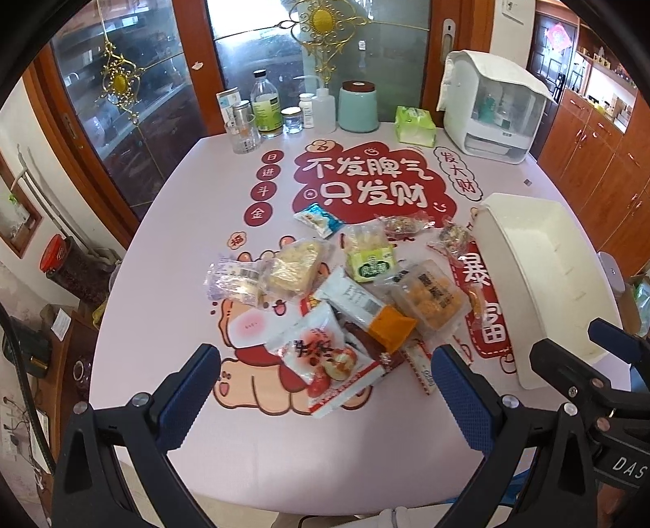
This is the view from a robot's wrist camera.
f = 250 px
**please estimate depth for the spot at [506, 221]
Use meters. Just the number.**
0.380

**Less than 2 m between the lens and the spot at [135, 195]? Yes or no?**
Yes.

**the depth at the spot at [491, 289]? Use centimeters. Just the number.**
33.3

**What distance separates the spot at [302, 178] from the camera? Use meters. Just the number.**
0.493

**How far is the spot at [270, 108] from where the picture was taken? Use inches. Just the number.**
21.3

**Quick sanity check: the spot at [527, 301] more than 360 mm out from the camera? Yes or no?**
No.

